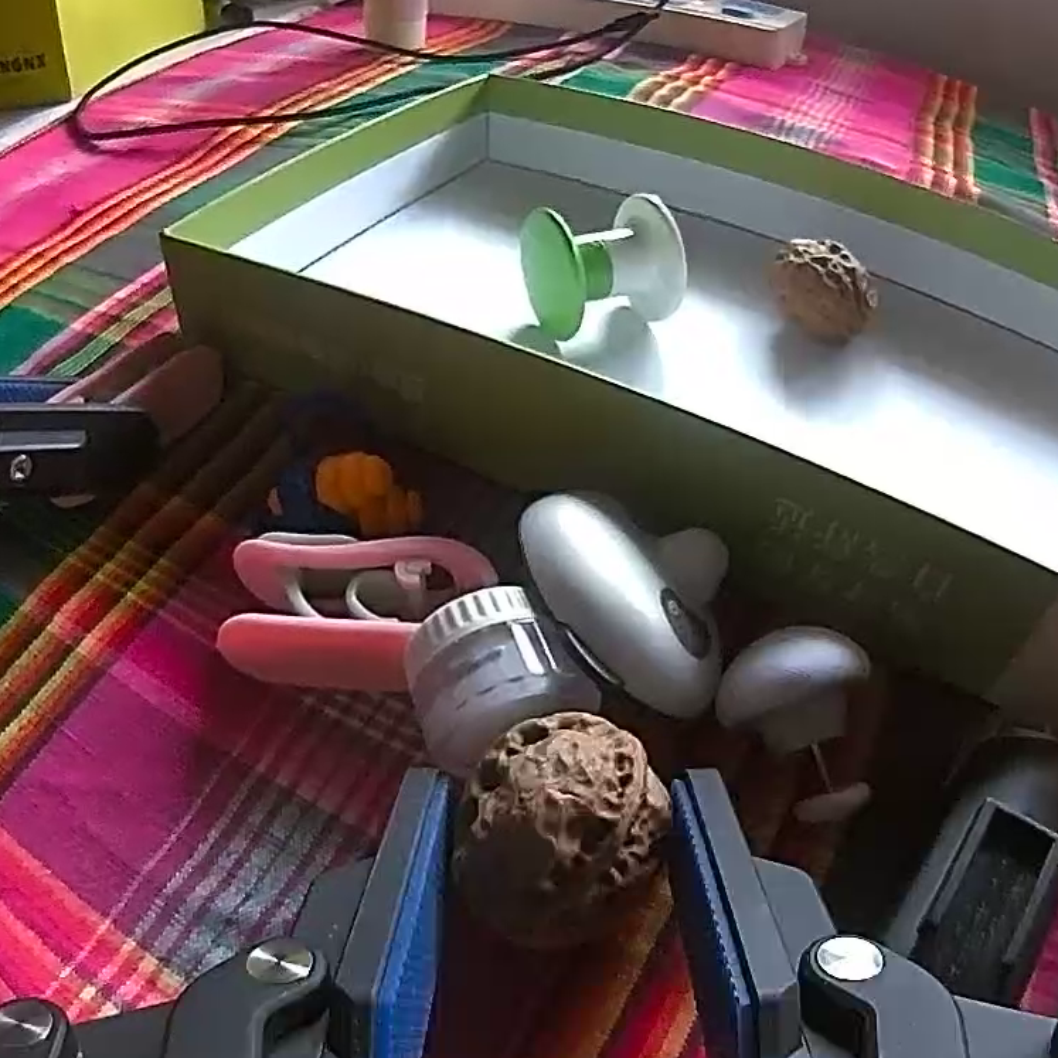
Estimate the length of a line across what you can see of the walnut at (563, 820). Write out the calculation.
Real span ≈ 3.2 cm
Endpoints: (526, 946), (594, 717)
Span in pixels = √((594 − 526)² + (946 − 717)²) = 239 px
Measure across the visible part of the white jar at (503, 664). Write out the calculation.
Real span ≈ 2.4 cm
Endpoints: (416, 710), (560, 636)
Span in pixels = √((560 − 416)² + (710 − 636)²) = 162 px
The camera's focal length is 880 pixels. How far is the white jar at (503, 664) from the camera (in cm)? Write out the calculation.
Depth = focal length × real span ÷ span in pixels = 880 × 2.4 ÷ 162 = 13.0 cm
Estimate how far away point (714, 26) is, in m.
0.403
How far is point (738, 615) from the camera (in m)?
0.158
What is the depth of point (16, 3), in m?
0.330
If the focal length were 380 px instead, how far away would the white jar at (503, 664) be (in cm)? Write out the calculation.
Depth = focal length × real span ÷ span in pixels = 380 × 2.4 ÷ 162 = 5.6 cm
